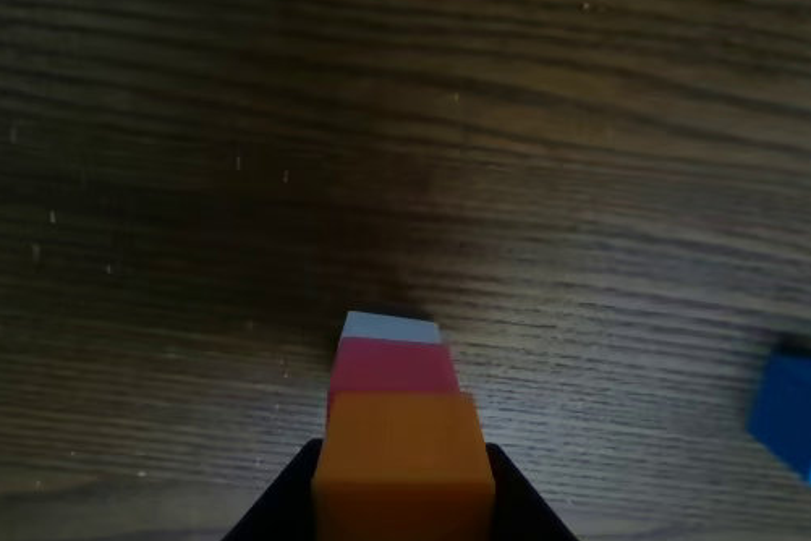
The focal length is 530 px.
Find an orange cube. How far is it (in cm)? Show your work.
Pixel: (402, 485)
Edge pixels: (313, 481), (492, 481)
Apparent size = 492 - 313 = 179 px
Actual size: about 2.6 cm
Distance = focal length * actual size / apparent size = 530 * 2.6 / 179 = 7.7 cm
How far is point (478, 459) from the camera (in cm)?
8.1
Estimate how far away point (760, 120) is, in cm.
13.9
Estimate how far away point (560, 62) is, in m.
0.135
